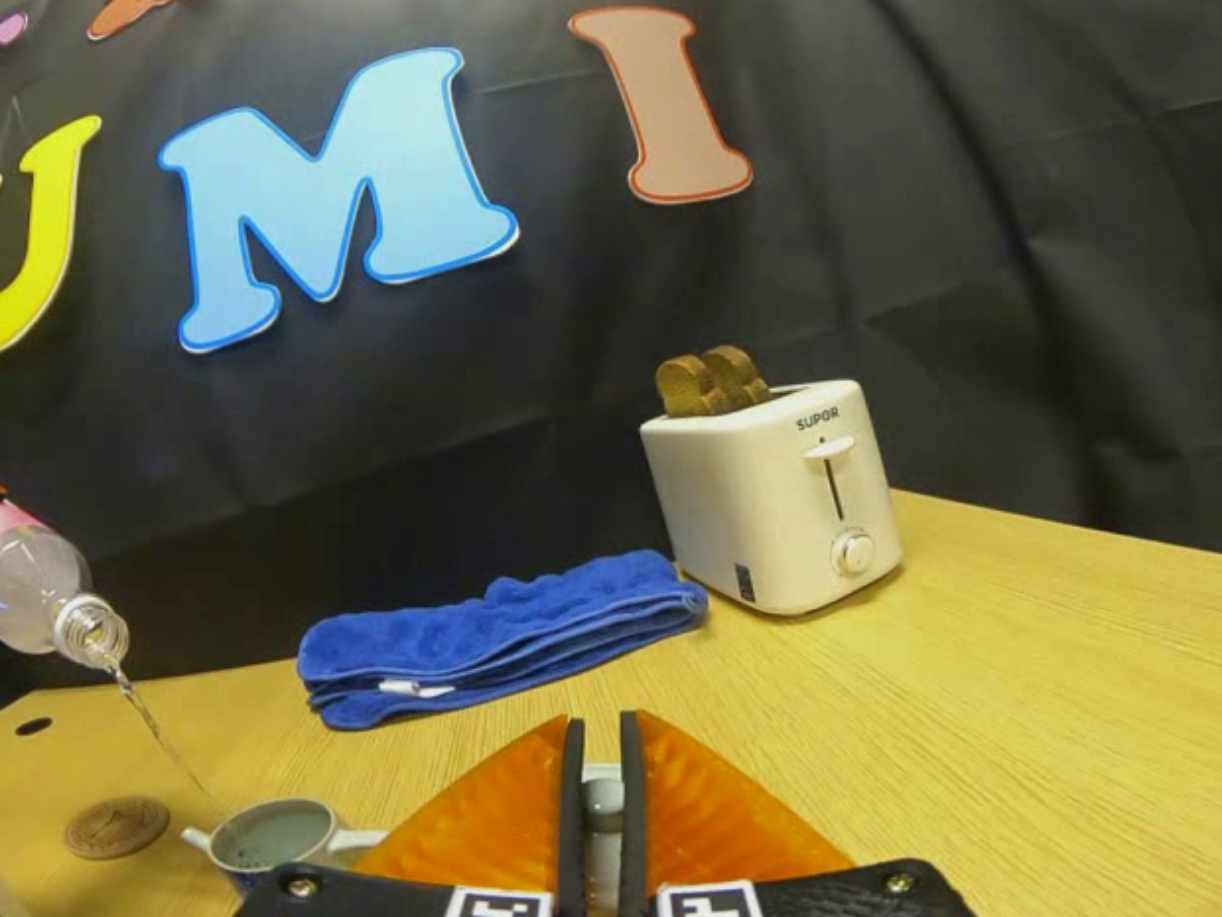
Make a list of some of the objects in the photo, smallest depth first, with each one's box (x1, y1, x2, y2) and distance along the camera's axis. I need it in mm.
- white toaster: [641, 381, 903, 615]; 401 mm
- blue towel: [298, 550, 708, 730]; 441 mm
- blue letter M: [160, 47, 518, 353]; 606 mm

